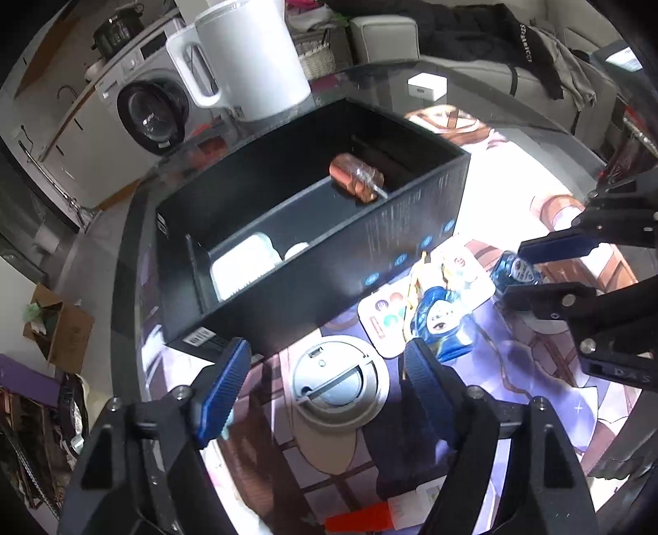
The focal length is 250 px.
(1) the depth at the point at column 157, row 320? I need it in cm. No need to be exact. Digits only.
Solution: 19
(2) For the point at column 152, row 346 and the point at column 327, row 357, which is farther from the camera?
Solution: point at column 152, row 346
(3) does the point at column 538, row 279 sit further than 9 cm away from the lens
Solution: Yes
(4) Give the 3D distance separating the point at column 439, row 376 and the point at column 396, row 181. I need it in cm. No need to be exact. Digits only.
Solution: 15
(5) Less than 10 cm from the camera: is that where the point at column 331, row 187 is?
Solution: No
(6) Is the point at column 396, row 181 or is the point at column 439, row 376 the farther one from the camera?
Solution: point at column 396, row 181
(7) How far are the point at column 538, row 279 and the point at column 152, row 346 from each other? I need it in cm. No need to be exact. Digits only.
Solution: 30
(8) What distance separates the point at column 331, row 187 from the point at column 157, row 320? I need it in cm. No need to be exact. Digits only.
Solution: 20
